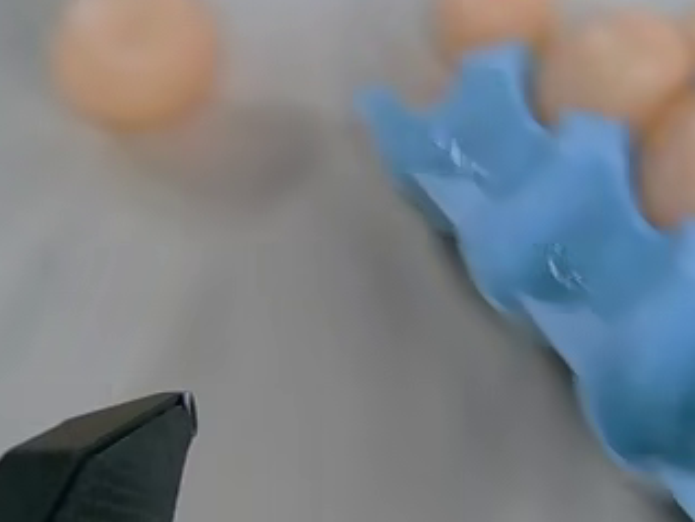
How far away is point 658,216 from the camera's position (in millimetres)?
215

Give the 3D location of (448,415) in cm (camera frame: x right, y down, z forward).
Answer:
(2.4, 3.7, 20.5)

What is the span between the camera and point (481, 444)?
0.655ft

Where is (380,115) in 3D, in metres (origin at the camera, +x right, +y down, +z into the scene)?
(0.009, -0.037, 0.229)

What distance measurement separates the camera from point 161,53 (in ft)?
0.82

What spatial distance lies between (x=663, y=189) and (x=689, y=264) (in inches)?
1.07

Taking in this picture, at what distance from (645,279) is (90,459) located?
0.513 ft

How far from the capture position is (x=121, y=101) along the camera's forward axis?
24.9 cm

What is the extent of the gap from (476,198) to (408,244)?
41 mm

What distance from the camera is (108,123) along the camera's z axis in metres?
0.28

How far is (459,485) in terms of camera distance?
19.0cm

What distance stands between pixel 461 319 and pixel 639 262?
49 millimetres

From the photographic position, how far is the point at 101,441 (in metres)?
0.08

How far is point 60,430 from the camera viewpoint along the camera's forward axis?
8.4cm

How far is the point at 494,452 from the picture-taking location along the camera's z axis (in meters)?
0.20

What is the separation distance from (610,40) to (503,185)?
5.2 cm

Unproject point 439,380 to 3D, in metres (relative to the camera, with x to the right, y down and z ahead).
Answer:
(0.023, 0.030, 0.213)
